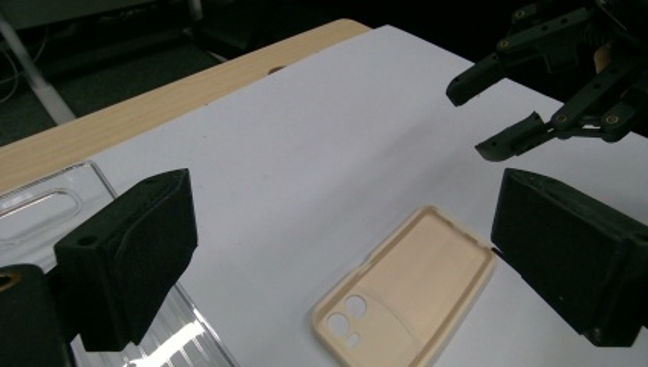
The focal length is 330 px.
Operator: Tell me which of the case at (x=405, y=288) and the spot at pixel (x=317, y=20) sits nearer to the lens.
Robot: case at (x=405, y=288)
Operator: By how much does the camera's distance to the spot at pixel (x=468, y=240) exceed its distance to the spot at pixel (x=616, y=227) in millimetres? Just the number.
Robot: 252
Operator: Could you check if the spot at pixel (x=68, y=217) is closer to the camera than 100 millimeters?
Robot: no
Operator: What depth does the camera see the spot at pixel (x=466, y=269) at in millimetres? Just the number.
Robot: 295
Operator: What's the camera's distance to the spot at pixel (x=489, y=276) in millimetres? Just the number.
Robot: 292
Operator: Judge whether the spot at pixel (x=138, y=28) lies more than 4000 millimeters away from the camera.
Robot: no
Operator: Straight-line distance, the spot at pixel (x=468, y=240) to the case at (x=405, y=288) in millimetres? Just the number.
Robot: 87
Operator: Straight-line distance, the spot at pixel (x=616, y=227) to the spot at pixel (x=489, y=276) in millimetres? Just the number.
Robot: 257
